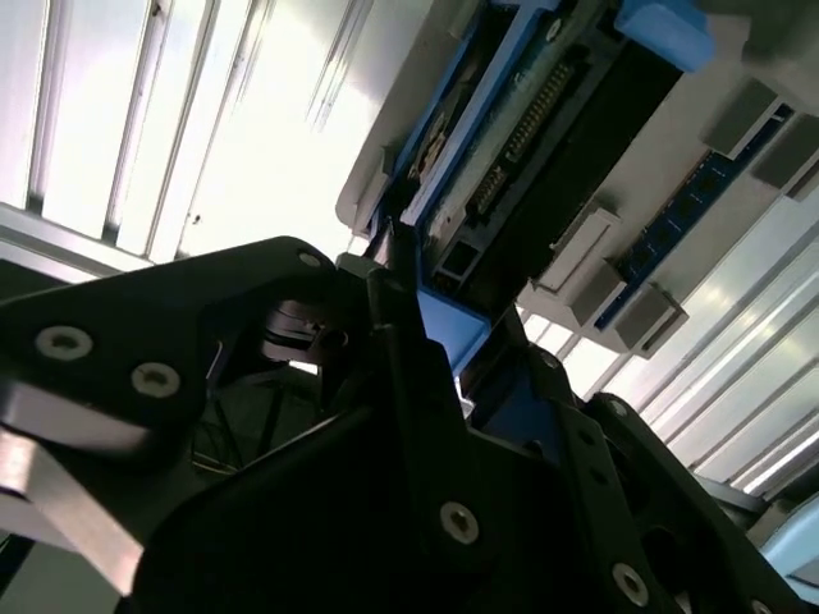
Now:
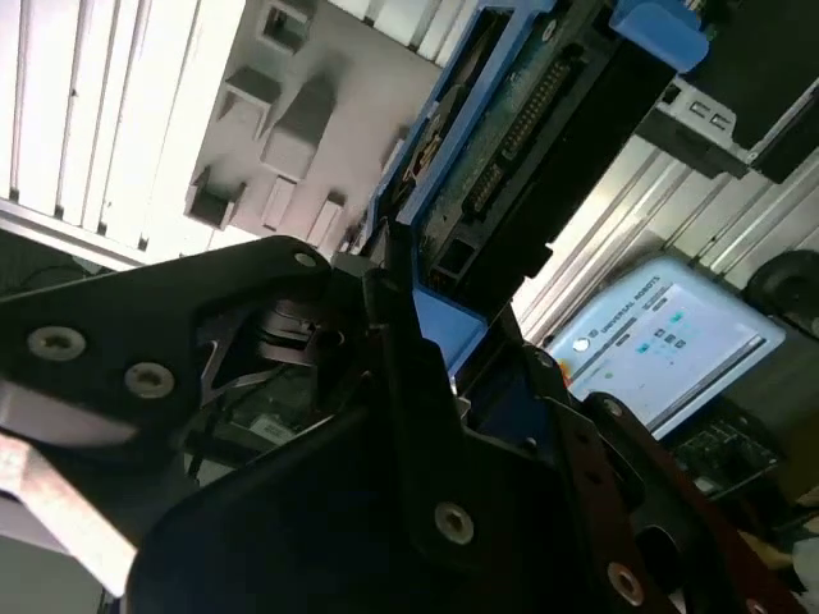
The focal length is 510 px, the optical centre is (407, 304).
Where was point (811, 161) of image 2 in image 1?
out of view
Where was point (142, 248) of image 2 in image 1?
hidden
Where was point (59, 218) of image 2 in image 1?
[110, 242]
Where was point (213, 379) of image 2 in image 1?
on the gripper
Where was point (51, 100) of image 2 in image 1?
[117, 21]
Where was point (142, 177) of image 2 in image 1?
[264, 169]
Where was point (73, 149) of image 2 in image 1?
[147, 117]
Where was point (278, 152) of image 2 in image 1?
out of view
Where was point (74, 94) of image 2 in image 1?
[161, 8]
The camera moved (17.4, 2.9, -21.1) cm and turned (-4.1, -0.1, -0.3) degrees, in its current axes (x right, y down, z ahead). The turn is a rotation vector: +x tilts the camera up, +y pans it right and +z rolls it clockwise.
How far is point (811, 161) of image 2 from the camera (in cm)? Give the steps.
In image 1: out of view, so can't triangulate
Depth ~ 47.5 cm
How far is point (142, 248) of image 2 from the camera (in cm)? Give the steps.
In image 1: hidden, so can't triangulate
Depth ~ 52.1 cm
